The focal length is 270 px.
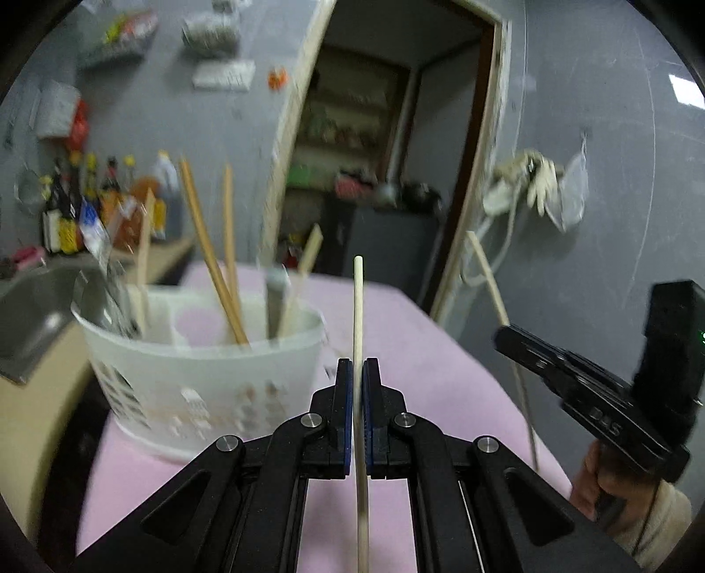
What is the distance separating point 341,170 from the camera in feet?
6.411

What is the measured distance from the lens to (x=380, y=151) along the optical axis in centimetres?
192.3

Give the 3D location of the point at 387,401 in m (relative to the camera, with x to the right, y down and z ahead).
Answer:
(0.012, 0.037, 0.090)

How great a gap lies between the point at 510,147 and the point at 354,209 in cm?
74.0

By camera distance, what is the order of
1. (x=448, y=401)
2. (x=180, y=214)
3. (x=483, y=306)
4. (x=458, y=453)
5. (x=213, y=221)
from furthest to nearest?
(x=483, y=306), (x=213, y=221), (x=180, y=214), (x=448, y=401), (x=458, y=453)

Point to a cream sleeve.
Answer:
(652, 519)

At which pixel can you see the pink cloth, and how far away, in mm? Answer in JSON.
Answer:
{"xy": [422, 352], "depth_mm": 399}

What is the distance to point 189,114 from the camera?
1.727 ft

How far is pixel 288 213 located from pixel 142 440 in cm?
199.4

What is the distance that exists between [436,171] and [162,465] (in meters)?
1.646

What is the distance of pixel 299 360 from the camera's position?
0.156 m

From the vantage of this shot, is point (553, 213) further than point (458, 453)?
Yes

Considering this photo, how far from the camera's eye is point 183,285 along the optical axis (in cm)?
42.1

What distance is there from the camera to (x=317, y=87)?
159.7 centimetres

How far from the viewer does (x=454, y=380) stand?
1.138 feet

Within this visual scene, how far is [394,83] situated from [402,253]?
60.40 inches

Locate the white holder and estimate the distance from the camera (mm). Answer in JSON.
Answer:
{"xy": [208, 370], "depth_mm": 131}

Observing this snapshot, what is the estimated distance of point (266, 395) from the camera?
154 millimetres

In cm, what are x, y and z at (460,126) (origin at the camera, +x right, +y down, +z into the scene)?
(57.2, -92.0, 116.2)

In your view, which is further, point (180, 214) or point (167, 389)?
point (180, 214)
